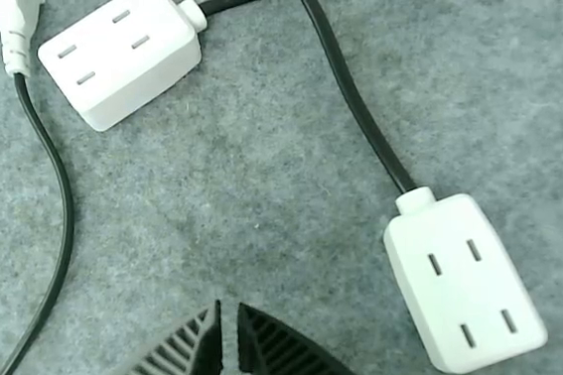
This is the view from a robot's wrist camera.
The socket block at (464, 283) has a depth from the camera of 5.2 inches.
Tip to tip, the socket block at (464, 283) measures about 2.2 inches.
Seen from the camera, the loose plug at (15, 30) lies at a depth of 6.9 inches.
